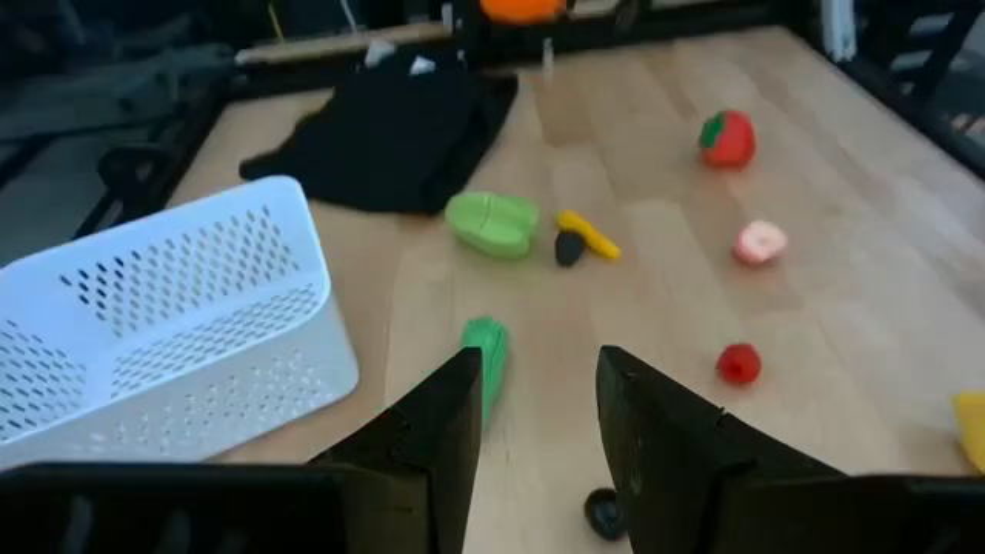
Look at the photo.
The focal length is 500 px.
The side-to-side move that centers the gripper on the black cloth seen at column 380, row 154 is twelve centimetres to the left.
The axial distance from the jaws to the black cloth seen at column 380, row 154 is thirty-nine centimetres.
